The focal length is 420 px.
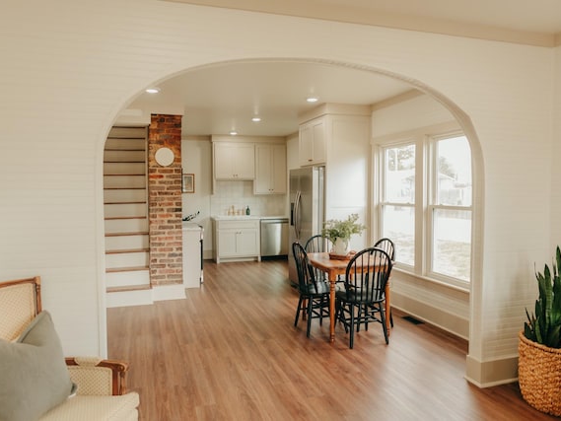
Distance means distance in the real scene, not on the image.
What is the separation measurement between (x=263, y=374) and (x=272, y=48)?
245cm

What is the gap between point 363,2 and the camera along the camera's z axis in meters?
2.64

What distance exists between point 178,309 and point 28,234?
10.6 feet

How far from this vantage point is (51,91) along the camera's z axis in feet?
7.20

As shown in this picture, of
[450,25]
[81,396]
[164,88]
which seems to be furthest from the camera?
[164,88]

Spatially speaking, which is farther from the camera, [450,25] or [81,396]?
[450,25]

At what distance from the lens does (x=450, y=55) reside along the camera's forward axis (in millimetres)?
3008

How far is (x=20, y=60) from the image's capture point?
2145 millimetres

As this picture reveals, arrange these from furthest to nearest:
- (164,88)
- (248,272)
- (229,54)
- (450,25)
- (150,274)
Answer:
(248,272), (150,274), (164,88), (450,25), (229,54)

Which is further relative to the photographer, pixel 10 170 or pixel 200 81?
pixel 200 81

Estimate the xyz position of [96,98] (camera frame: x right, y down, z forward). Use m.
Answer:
(-1.00, -0.61, 2.26)

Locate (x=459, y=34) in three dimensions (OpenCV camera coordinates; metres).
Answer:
(1.28, -1.26, 3.02)

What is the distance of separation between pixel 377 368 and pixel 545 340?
4.10 feet

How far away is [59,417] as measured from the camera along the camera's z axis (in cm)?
181

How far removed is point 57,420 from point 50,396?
0.10 metres

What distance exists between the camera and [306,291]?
4.31 metres

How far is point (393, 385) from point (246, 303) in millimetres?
2689

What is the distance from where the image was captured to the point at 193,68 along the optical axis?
2.46m

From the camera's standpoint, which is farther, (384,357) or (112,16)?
(384,357)

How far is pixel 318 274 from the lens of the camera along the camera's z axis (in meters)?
5.25

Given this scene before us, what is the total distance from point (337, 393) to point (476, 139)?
2123 millimetres

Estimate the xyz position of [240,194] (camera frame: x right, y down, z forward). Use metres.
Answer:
(-0.88, -0.34, 9.07)

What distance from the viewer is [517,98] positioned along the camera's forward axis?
320cm
